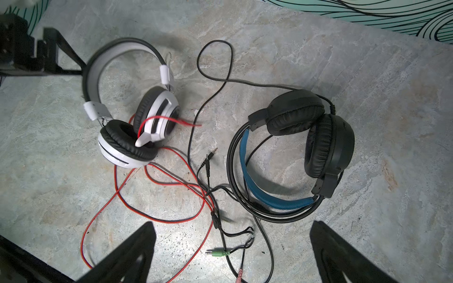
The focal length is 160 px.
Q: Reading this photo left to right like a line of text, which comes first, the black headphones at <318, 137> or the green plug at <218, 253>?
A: the green plug
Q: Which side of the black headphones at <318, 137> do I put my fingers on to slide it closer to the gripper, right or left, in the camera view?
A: right
